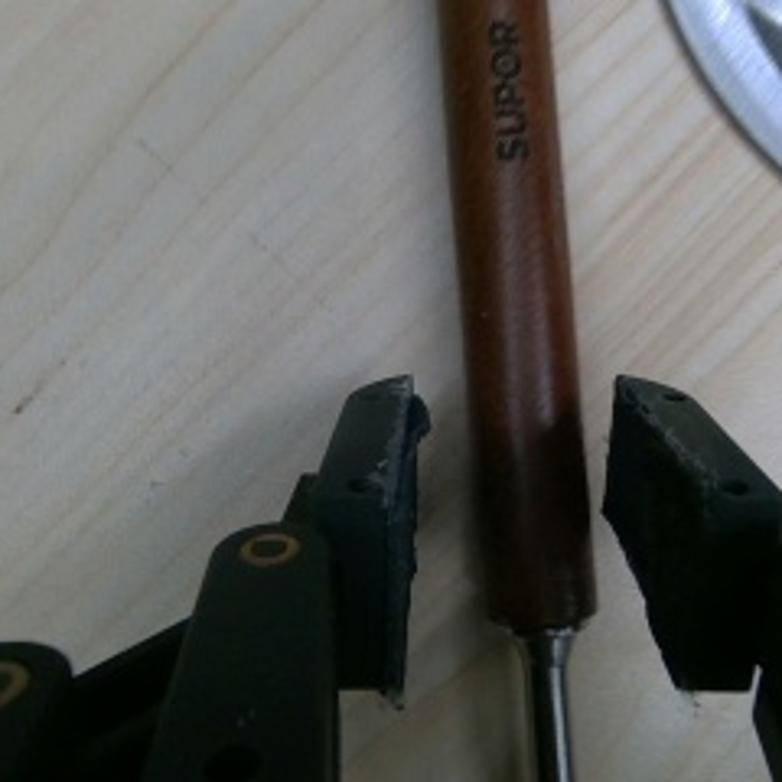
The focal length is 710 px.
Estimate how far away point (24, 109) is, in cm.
12.4
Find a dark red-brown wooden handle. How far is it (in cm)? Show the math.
Location: (496, 57)
Opposite edges: (465, 317), (572, 309)
Apparent span = √((572 - 465)² + (317 - 309)²) = 107 px
True span ≈ 1.7 cm
Distance from the camera = focal length · true span / apparent span = 710 · 1.7 / 107 = 11.3 cm
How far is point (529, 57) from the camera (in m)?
0.12
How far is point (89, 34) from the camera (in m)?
0.12
